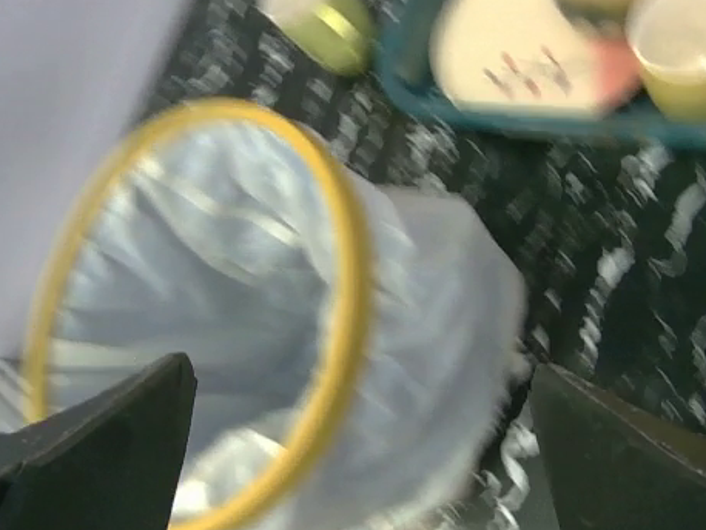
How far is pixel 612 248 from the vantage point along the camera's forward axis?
1.604ft

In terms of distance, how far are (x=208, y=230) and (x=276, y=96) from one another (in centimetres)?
36.1

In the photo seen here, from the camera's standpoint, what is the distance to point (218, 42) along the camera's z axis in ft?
2.793

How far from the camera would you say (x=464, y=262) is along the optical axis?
354mm

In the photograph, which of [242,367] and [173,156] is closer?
[173,156]

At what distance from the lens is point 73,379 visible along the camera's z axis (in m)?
0.400

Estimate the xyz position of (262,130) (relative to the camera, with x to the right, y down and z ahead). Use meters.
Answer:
(-0.049, -0.073, 0.334)

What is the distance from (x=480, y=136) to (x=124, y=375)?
15.11 inches

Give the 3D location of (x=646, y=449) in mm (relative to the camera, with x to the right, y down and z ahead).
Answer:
(44, 28, 89)

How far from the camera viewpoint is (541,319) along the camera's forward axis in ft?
1.647

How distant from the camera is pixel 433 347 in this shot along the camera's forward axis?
340 mm

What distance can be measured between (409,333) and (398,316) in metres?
0.014

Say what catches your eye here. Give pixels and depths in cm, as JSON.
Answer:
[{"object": "lined bin", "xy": [353, 275], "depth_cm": 27.7}, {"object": "basket", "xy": [403, 76], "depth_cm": 57.3}]

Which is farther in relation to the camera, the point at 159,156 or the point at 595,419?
the point at 159,156

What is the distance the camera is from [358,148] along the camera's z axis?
0.662m

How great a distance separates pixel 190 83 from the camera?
857 millimetres

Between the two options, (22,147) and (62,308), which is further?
(22,147)

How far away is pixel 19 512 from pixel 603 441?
0.090 m
